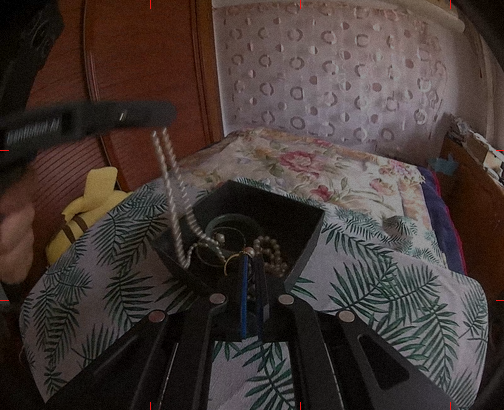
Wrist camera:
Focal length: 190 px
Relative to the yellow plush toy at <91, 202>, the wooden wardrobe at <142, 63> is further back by 6 in.
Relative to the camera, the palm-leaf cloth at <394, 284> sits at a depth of 7 in.
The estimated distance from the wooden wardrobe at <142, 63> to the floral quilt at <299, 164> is 38 in.
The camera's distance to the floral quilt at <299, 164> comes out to 38 in.
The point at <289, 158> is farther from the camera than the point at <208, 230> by 31 in.
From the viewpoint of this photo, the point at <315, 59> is 52 in away.
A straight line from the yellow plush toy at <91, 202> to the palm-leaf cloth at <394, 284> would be 29 in long.
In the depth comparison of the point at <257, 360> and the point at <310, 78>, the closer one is the point at <257, 360>.
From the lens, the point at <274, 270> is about 7 in away.
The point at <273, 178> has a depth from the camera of 34 in.
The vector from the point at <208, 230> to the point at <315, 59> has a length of 75 in.
